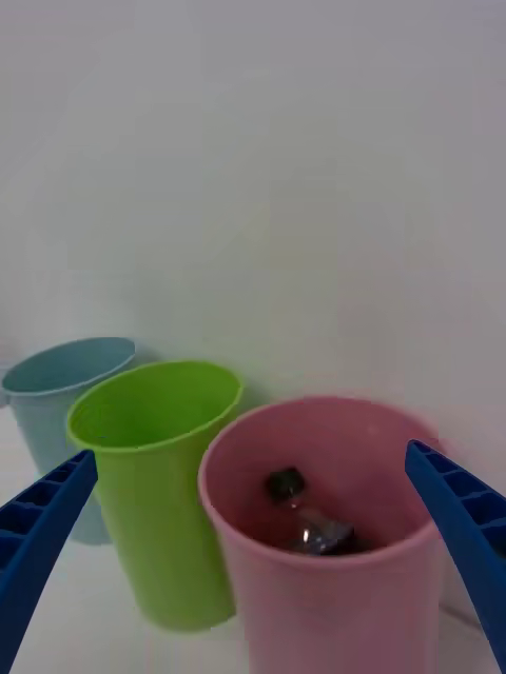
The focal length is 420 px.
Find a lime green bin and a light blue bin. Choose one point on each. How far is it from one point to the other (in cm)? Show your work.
Lime green bin: pixel (185, 572), depth: about 37.3 cm
Light blue bin: pixel (41, 394), depth: about 43.3 cm
Difference in the image plane: about 22.2 cm
Depth difference = 43.3 - 37.3 = 6.0 cm
Total distance = sqrt(difference in the image plane^2 + depth difference^2) = sqrt(22.2^2 + 6.0^2) = 23.0 cm
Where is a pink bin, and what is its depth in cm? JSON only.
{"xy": [387, 609], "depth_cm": 22.2}
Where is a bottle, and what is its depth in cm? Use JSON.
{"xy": [306, 528], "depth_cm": 36.8}
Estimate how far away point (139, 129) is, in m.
0.418
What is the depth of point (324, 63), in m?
0.283
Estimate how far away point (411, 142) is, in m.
0.267
